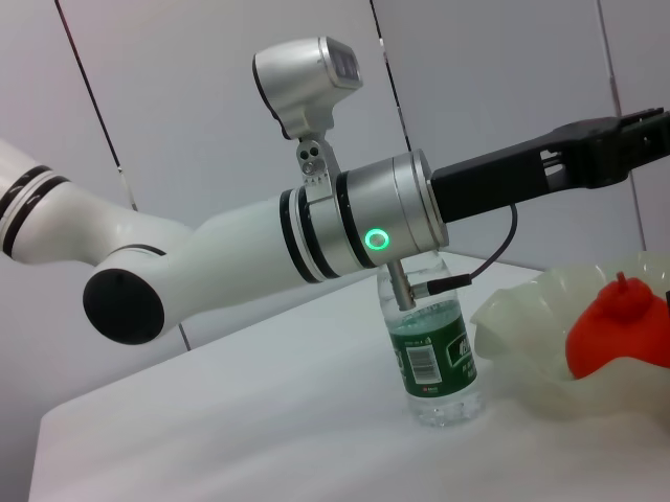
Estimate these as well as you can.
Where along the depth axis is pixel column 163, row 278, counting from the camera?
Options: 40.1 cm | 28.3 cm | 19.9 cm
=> 40.1 cm
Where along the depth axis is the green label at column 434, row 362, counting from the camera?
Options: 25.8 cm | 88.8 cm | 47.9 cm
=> 47.9 cm
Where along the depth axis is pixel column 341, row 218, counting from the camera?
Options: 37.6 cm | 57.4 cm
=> 37.6 cm
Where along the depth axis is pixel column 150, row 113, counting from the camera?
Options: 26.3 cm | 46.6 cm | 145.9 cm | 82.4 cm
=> 82.4 cm
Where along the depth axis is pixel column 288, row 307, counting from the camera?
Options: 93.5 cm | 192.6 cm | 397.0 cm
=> 93.5 cm
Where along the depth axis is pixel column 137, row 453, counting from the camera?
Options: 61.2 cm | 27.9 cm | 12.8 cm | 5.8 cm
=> 61.2 cm
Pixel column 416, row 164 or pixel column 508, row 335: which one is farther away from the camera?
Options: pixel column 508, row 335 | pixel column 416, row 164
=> pixel column 508, row 335
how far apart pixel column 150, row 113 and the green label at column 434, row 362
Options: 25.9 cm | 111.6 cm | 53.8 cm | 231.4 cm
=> 53.8 cm
